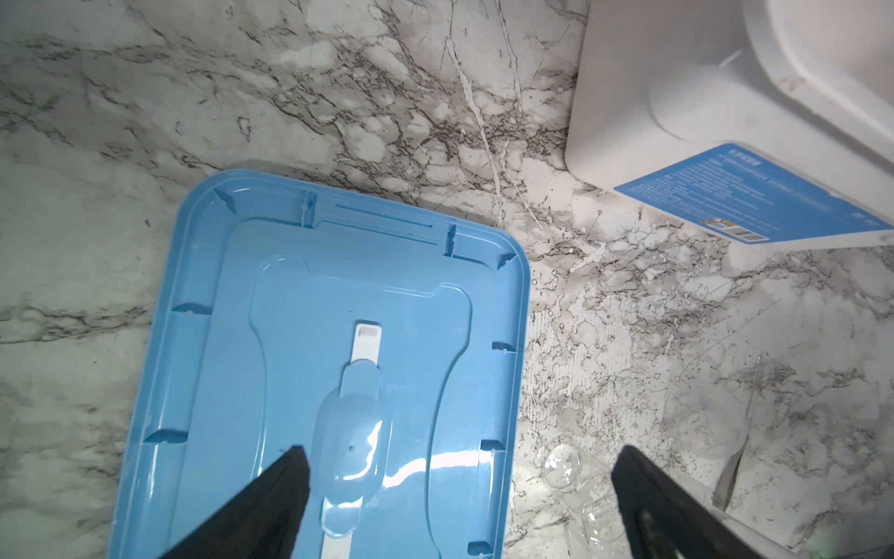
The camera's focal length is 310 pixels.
[request] Is the blue lid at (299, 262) on the gripper's right or left side?
[reply] left
[request] Distance from the jaw tips to the blue lid along the approach axis in centimeters? Roughly is fine.
[reply] 14
